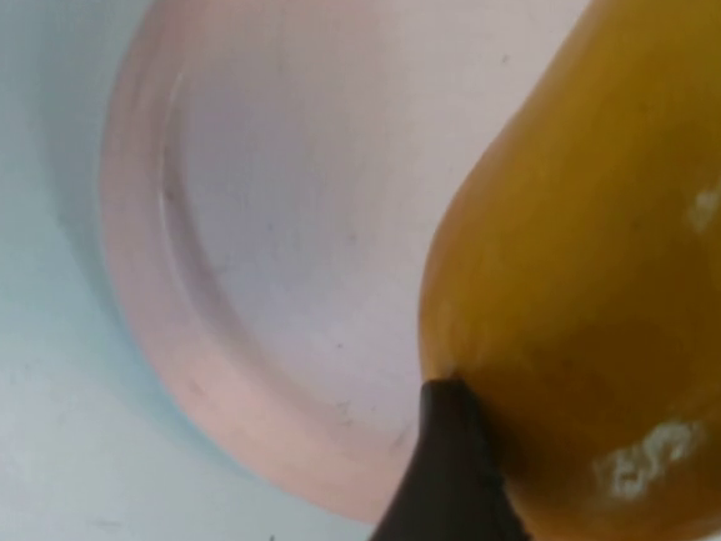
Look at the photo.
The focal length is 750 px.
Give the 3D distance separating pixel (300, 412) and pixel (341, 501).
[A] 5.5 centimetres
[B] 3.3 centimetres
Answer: B
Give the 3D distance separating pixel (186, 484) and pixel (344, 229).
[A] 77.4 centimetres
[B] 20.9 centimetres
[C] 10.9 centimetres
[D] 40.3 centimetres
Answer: C
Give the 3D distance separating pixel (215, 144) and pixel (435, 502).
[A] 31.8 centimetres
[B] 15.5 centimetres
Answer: B
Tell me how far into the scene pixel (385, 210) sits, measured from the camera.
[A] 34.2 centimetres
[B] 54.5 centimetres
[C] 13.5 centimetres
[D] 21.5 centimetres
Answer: D
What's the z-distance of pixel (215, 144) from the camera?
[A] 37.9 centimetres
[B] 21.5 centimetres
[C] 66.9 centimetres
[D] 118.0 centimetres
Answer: B
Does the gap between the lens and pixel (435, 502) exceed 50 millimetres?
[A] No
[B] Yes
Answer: B
